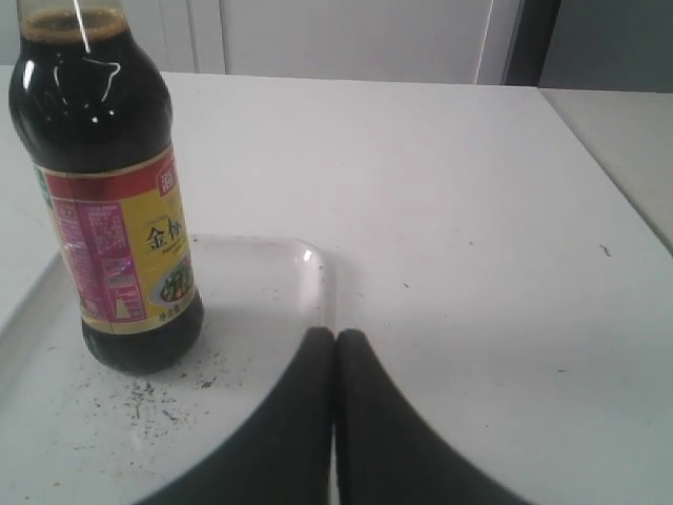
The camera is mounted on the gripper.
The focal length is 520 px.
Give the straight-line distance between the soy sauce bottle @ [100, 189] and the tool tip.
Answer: 6.1 in
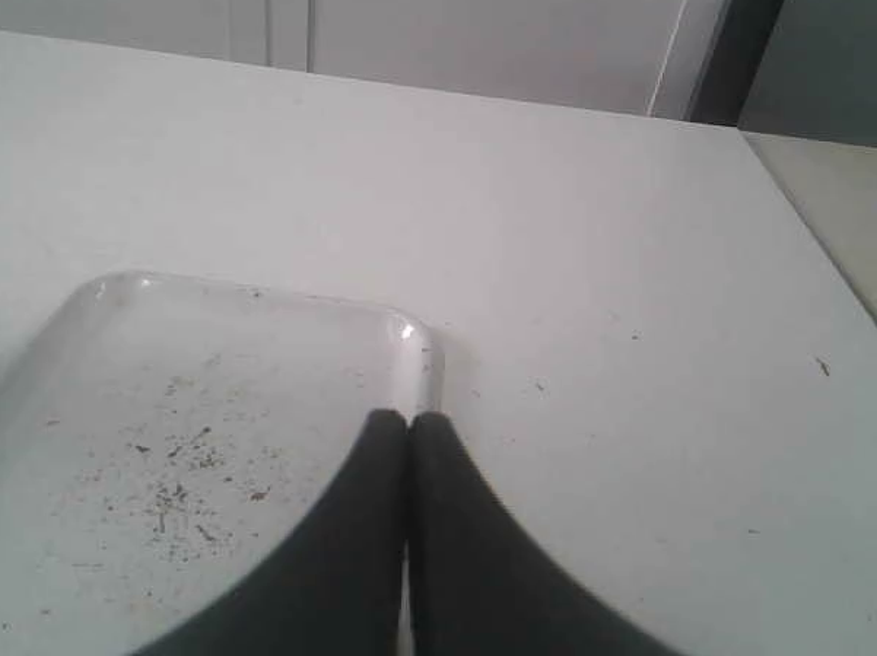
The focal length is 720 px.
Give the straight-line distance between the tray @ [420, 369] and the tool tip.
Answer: 9.7 in
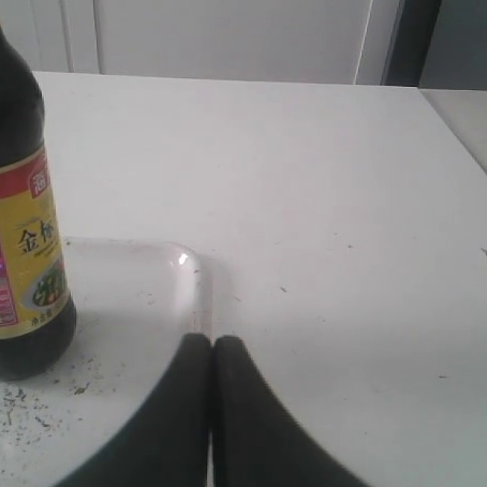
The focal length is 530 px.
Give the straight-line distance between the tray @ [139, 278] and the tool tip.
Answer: 10.1 in
